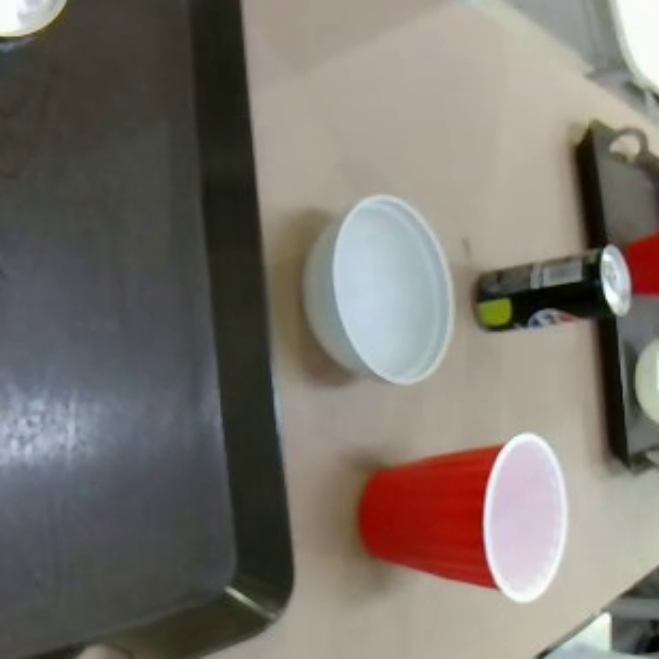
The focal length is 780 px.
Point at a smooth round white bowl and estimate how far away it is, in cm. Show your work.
Pixel: (377, 283)
Edge pixels: (378, 197), (378, 377)
Size in pixels = 377 - 197 = 180 px
Actual size ≈ 11.2 cm
Depth = focal length · actual size / size in pixels = 780 · 11.2 / 180 = 48.5 cm
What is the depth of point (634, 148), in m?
0.845
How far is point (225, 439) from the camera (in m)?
0.415
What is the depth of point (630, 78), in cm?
102.4
